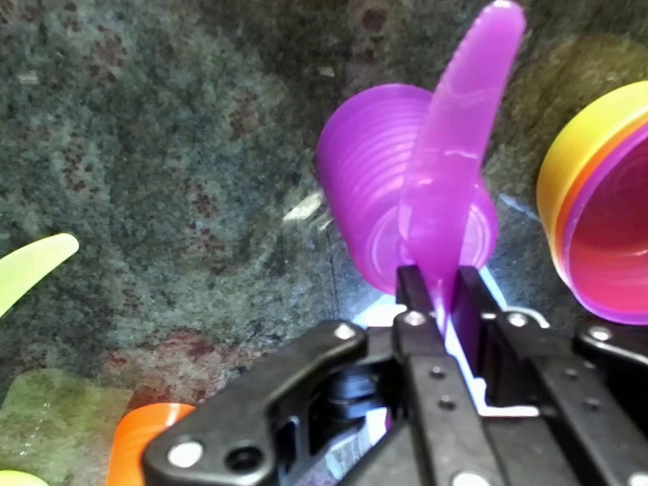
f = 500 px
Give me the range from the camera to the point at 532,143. about 25.7 centimeters
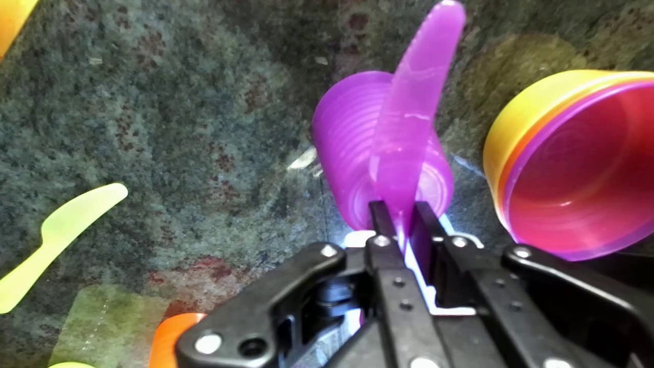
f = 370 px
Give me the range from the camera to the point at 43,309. about 31.7 centimeters
